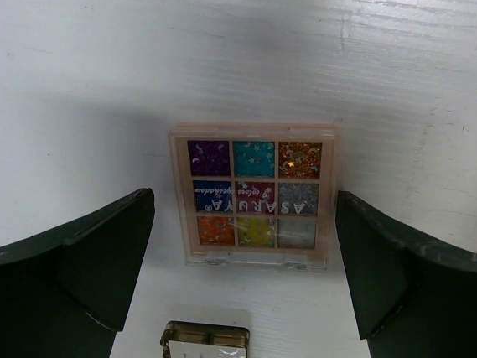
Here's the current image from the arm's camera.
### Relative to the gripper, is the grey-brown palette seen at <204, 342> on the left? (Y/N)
Y.

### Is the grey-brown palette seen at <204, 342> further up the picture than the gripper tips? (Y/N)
N.

